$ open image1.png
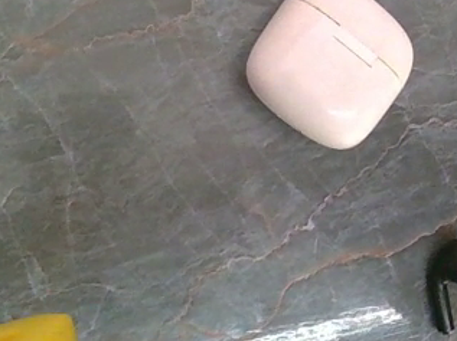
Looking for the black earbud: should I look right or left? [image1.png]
Right.

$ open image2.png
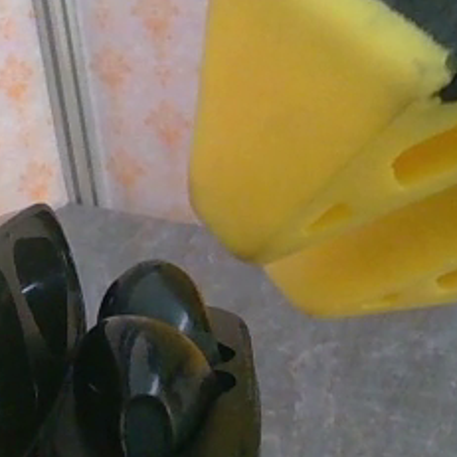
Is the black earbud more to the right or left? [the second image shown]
Left.

